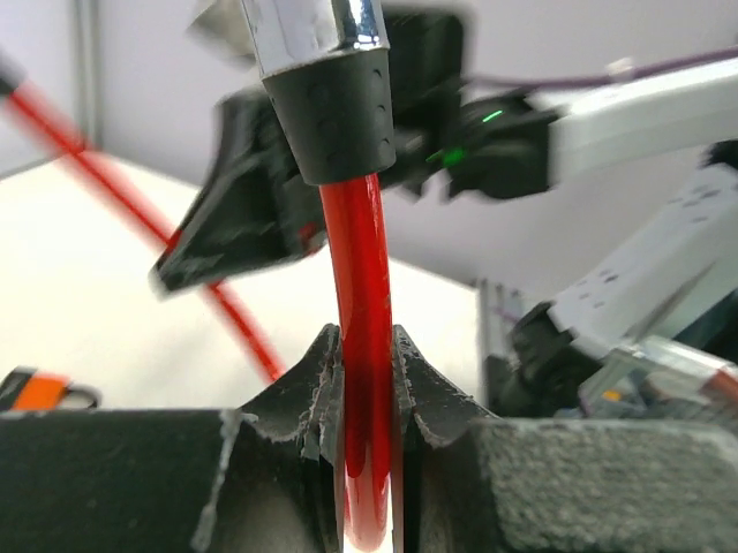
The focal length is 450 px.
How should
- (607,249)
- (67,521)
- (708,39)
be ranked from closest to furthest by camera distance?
1. (67,521)
2. (708,39)
3. (607,249)

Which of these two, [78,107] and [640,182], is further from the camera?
[78,107]

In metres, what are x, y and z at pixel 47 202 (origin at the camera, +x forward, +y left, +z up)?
(0.606, 0.436, 0.107)

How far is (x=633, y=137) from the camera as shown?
319mm

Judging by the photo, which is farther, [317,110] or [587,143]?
[587,143]

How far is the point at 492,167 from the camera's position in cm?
30.4

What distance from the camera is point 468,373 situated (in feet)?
1.920

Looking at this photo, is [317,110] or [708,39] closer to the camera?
[317,110]

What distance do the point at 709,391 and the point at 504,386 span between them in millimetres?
444

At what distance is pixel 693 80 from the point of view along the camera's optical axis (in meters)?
0.305

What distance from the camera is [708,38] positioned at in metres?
0.565

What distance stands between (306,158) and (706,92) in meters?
0.343

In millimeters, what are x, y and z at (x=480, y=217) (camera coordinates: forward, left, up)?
(742, -182, 105)

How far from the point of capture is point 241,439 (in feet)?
0.132

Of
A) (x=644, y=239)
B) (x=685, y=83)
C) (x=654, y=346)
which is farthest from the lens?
(x=654, y=346)

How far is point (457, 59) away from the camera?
0.935 ft

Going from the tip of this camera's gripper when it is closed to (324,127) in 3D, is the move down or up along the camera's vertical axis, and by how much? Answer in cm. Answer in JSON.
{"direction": "up", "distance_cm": 4.7}

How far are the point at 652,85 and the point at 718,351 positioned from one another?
5.789 feet

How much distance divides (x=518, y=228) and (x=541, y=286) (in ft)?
0.397

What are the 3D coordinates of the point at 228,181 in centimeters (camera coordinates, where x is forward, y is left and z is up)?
(25.2, 7.9, 5.6)

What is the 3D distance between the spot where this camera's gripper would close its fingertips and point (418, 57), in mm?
200

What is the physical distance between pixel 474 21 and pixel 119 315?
1.886ft

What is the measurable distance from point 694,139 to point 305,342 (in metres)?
0.420

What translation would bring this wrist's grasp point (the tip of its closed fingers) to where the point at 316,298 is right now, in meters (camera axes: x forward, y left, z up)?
(0.465, 0.072, -0.006)

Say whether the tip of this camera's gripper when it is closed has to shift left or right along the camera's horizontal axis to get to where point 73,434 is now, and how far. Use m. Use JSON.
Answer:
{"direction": "left", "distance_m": 0.022}

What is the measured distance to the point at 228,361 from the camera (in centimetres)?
48.3

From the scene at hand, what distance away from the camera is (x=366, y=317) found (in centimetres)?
10.2
